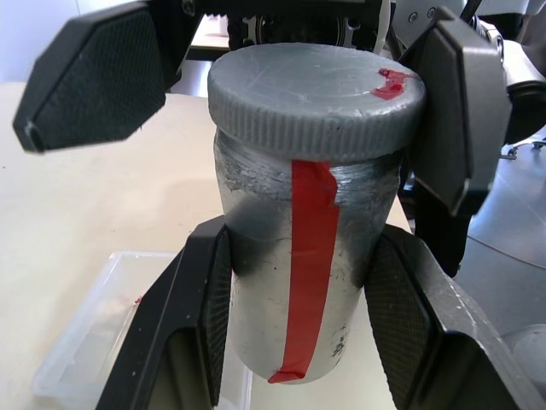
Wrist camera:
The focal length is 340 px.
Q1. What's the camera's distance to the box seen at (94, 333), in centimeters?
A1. The box seen at (94, 333) sits about 21.9 cm away.

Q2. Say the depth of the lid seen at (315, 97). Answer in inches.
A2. 2.5 in from the camera.

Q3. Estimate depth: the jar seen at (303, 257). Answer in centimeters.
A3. I'd estimate 7.5 cm.

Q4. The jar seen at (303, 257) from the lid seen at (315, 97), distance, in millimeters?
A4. Roughly 34 mm.

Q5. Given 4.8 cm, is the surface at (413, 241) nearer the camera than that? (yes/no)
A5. no

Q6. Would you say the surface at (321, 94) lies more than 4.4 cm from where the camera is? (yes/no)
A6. yes

